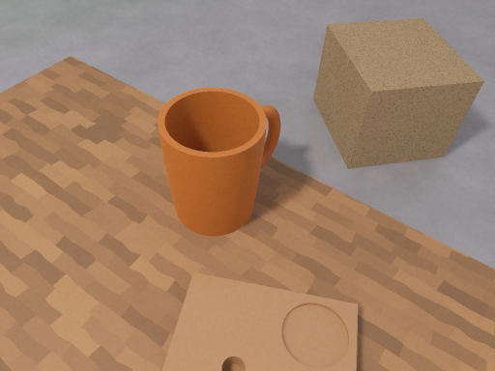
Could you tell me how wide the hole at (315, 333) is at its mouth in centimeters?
4.3

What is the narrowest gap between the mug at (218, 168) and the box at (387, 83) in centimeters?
6.7

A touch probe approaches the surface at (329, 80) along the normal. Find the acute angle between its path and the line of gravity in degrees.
90

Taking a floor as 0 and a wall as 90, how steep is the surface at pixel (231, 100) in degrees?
89

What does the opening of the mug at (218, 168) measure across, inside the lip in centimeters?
6.4

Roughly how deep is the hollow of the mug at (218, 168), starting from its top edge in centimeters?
8.2

